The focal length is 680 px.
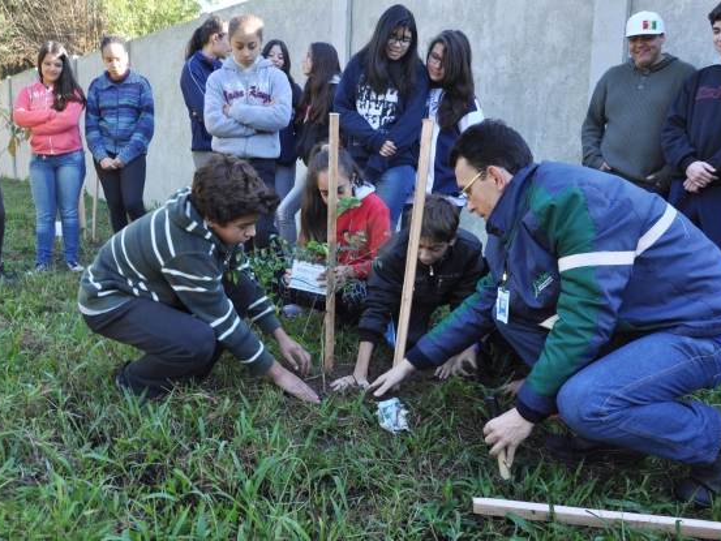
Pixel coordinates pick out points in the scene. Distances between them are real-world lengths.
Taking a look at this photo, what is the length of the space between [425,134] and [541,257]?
762 millimetres

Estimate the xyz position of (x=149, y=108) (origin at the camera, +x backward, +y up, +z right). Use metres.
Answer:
(-5.63, 1.34, -1.74)

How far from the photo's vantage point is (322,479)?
245 centimetres

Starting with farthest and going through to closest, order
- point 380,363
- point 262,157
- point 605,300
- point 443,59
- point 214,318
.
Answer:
point 262,157, point 443,59, point 380,363, point 214,318, point 605,300

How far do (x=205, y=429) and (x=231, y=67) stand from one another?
3.07 meters

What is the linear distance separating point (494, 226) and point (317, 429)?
3.51 feet

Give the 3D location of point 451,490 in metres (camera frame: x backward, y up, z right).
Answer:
(-2.36, -0.77, 0.32)

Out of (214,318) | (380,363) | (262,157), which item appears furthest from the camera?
(262,157)

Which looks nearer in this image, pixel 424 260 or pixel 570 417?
pixel 570 417

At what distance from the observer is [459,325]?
9.10 feet

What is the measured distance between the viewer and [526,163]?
236 cm

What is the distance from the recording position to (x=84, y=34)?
56.4 feet

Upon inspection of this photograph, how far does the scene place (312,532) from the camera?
2.15 m

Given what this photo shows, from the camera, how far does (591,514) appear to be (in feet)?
7.09

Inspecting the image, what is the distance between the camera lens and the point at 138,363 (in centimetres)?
291

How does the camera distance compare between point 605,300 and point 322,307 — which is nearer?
point 605,300

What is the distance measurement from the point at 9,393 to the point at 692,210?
11.6 feet

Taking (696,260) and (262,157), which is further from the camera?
(262,157)

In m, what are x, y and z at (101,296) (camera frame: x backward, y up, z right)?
(-2.85, -0.11, -1.08)

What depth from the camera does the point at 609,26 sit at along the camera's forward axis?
4.42m

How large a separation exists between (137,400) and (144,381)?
0.15m

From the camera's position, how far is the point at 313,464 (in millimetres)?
2444

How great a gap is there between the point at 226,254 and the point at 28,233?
16.5 ft
